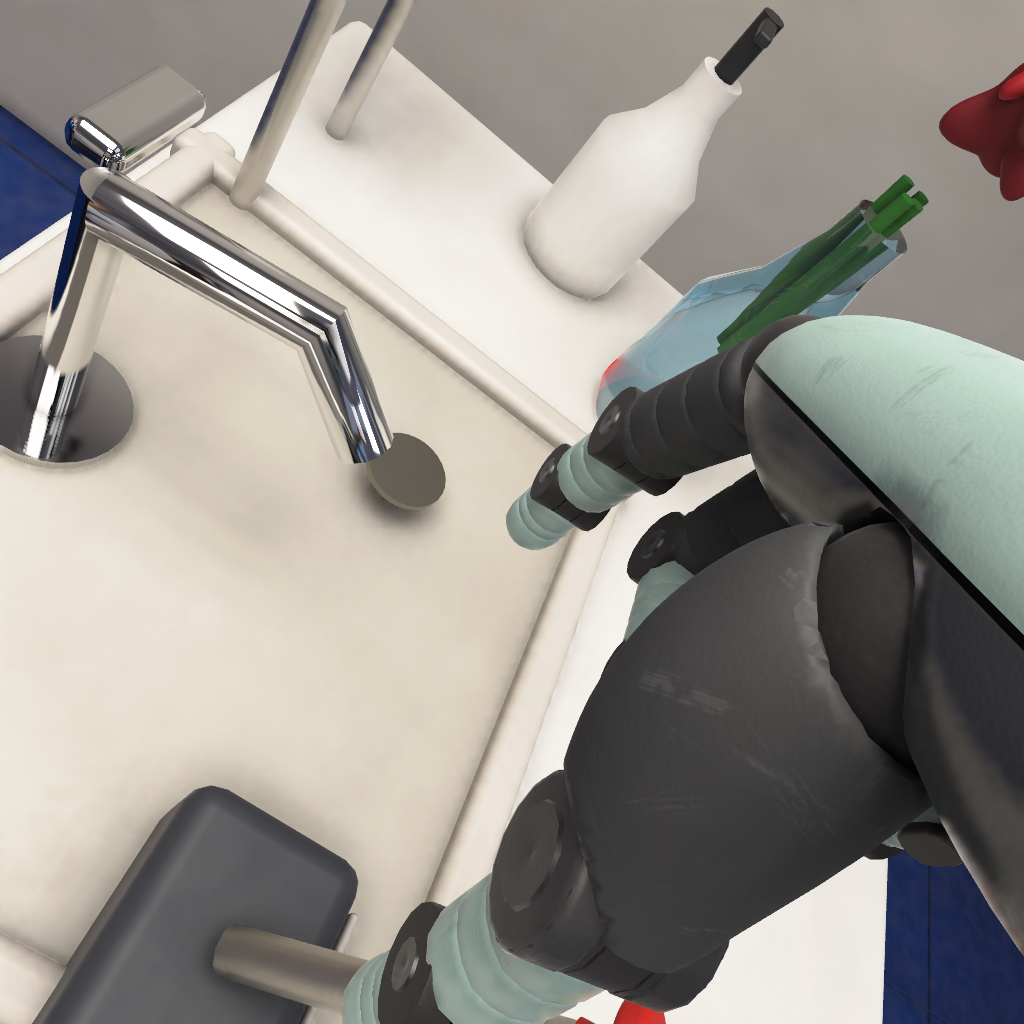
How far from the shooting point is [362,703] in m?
0.543

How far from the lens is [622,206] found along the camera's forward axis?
31.95 inches

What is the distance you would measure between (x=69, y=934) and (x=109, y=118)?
1.251 ft

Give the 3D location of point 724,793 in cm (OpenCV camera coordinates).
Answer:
(1.9, 2.5, 7.7)

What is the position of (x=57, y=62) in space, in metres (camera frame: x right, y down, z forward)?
(-0.832, -0.822, 1.585)

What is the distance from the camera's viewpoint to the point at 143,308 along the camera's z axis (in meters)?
0.589

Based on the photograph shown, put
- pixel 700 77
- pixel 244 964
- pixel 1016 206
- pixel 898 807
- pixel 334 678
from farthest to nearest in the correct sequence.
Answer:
pixel 1016 206 → pixel 700 77 → pixel 334 678 → pixel 244 964 → pixel 898 807

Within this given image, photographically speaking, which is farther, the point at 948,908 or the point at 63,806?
the point at 948,908

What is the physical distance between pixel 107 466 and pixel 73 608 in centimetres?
9.4

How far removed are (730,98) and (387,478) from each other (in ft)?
1.526

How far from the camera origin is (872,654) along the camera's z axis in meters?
0.071

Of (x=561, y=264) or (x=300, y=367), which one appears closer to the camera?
(x=300, y=367)

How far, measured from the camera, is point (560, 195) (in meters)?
0.850

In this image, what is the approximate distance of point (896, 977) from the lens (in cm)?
191.9

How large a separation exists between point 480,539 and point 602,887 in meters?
0.571

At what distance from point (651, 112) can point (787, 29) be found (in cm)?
54.5

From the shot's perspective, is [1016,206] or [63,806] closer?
[63,806]

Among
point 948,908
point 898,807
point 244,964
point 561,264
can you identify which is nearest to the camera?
point 898,807

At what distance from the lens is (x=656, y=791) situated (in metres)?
0.081

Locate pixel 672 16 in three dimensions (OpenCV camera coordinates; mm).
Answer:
(224, -692, 1210)

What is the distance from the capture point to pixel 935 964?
2004mm

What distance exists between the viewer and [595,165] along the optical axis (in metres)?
0.809

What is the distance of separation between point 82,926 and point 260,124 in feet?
1.713
